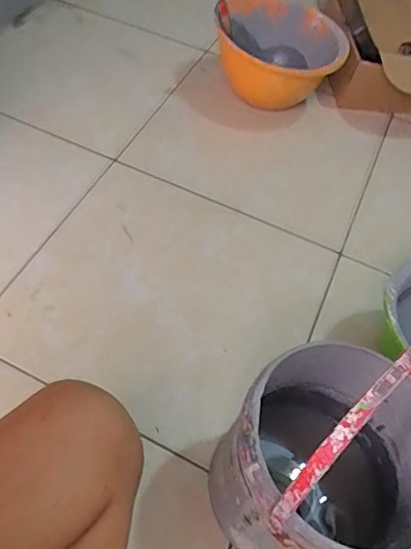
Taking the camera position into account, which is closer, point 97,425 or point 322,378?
point 97,425

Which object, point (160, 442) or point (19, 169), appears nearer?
point (160, 442)

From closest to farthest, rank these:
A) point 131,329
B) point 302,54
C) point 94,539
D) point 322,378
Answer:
point 94,539
point 322,378
point 131,329
point 302,54

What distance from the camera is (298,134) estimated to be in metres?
1.008

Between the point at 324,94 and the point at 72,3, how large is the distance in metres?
0.682

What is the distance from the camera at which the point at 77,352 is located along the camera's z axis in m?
0.626

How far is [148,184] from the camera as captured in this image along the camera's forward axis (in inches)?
33.80

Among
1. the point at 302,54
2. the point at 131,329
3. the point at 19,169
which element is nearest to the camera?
the point at 131,329

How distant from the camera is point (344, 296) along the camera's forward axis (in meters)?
0.764

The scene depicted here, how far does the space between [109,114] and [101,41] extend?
17.7 cm

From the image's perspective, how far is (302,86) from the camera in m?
0.982

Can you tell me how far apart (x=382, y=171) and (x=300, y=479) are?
0.753 metres

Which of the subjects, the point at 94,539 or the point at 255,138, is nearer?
the point at 94,539

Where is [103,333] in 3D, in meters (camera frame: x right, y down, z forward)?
(-0.138, 0.080, 0.652)

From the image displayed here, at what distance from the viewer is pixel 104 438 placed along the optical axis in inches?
14.97

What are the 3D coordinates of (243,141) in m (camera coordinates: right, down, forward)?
(0.069, -0.254, 0.979)

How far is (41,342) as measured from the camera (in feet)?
2.053

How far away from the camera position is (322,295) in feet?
2.475

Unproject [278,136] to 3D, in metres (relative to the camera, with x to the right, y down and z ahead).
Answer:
(0.137, -0.266, 0.999)

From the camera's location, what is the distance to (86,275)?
704 mm

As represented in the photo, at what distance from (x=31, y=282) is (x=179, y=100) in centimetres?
54.7

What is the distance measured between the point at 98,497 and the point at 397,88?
0.945 m

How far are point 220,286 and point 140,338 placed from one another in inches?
5.93
